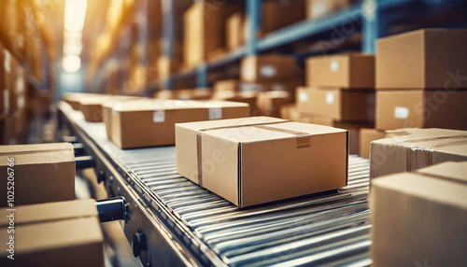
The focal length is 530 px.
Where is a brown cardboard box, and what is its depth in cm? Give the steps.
Location: (261, 158)
Opposite edges: (177, 154), (346, 161)
Apparent size = √((346 - 177)² + (161 - 154)²) = 169 px
Actual size ≈ 46.0 cm
Depth = focal length · actual size / apparent size = 530 · 46.0 / 169 = 144.3 cm
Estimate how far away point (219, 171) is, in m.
1.433
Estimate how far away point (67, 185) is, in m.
1.392
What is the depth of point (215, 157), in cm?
144.6
